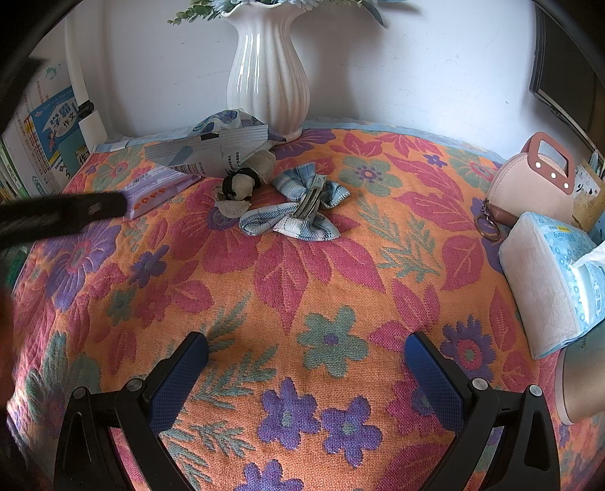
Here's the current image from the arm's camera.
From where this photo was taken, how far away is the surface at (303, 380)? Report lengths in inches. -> Roughly 3.9 inches from the viewpoint.
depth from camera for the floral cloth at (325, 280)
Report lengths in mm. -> About 132 millimeters from the camera.
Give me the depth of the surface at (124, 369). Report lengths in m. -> It's 0.095 meters away.
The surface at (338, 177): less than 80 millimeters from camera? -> no
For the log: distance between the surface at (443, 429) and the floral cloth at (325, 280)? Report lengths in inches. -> Somewhere around 4.2 inches.
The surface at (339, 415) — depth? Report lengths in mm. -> I'd estimate 89 millimeters.
